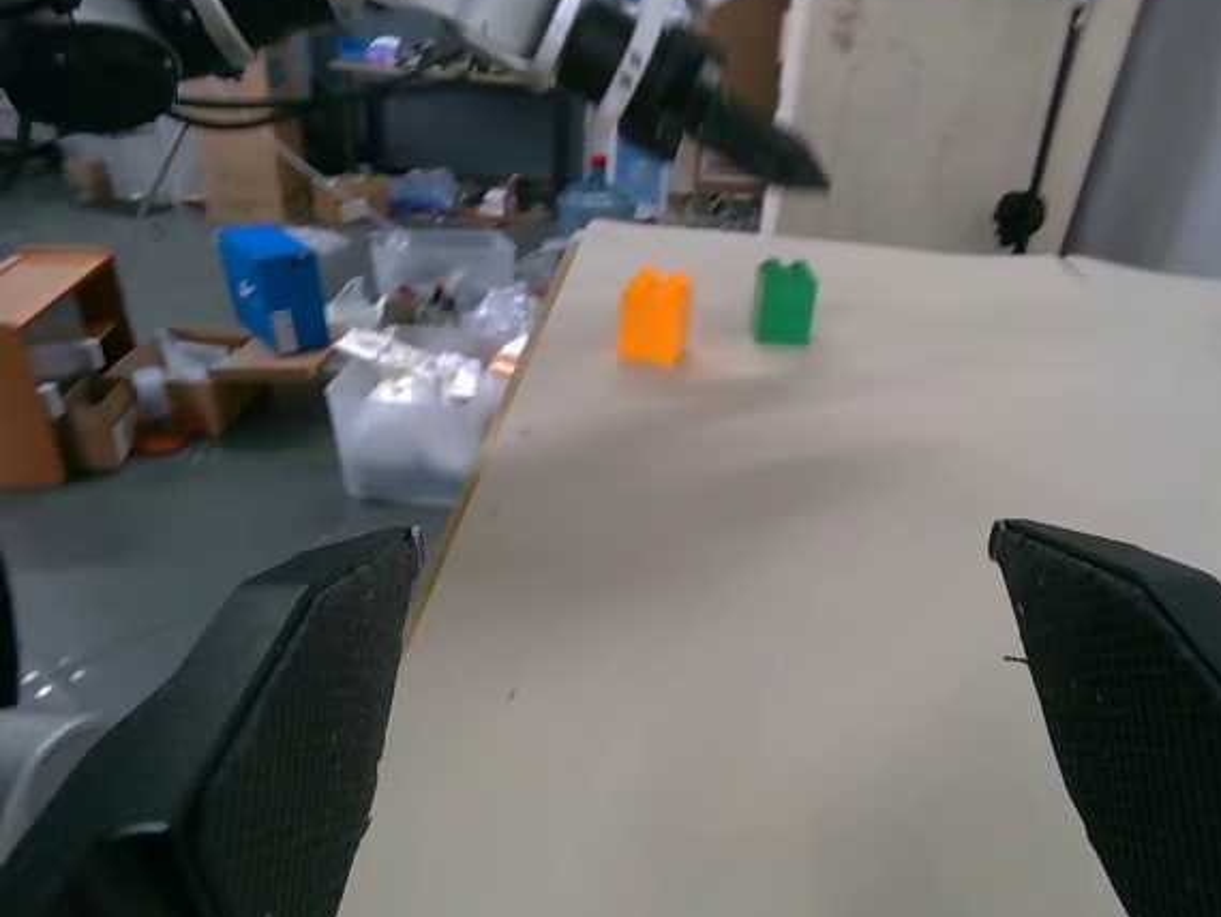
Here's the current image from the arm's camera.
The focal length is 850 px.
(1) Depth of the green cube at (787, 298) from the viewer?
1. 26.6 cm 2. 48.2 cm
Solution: 2
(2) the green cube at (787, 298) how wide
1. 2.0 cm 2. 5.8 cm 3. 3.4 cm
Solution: 3
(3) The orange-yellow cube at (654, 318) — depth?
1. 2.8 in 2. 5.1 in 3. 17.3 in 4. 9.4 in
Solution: 3
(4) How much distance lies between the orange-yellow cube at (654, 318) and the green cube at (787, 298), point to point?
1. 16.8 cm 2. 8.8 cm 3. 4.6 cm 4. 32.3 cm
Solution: 2
